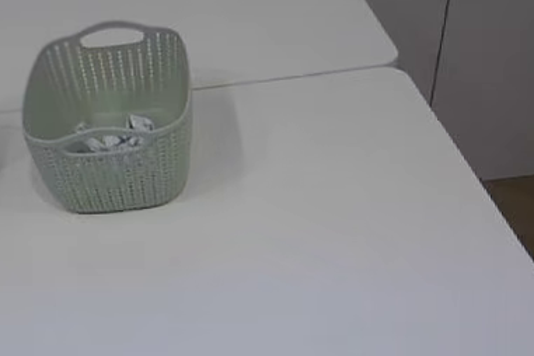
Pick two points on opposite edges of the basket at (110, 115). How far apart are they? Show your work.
Physical span ≈ 15.7 cm
Edge pixels: (21, 121), (191, 114)
Apparent span = √((191 - 21)² + (121 - 114)²) = 170 px
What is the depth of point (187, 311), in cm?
54.1
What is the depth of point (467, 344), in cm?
49.0
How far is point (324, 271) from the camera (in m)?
0.557
